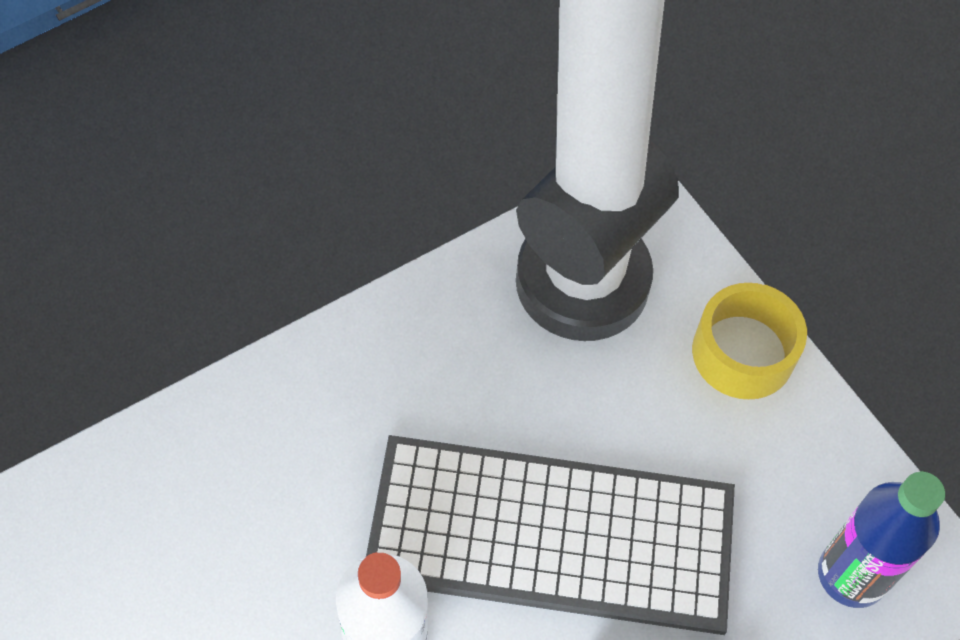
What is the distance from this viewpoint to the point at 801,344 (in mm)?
1197

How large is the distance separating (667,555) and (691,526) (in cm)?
3.5

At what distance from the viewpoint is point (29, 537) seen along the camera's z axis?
1.14m

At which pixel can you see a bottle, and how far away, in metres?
(382, 600), 0.956 metres

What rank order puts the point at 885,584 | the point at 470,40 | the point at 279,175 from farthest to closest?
the point at 470,40, the point at 279,175, the point at 885,584

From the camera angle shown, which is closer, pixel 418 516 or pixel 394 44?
pixel 418 516

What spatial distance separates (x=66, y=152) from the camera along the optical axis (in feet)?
6.97

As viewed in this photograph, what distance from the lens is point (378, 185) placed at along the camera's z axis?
6.932 ft

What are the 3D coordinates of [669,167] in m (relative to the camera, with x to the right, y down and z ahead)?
(0.158, -0.127, 1.136)

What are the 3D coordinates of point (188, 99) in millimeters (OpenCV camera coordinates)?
(-466, -352, 2180)

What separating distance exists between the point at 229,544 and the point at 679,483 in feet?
1.26

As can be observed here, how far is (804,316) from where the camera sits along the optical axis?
2026 mm

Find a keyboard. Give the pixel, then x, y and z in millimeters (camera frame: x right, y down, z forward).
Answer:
[558, 533], at (66, 178, 1139)

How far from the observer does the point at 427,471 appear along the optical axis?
3.811 ft

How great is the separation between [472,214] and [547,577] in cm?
104.4

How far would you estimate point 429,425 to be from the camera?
3.940 ft

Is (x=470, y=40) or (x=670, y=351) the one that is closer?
(x=670, y=351)

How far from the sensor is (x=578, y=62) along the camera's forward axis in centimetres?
96.9

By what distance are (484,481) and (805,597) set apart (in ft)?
0.93
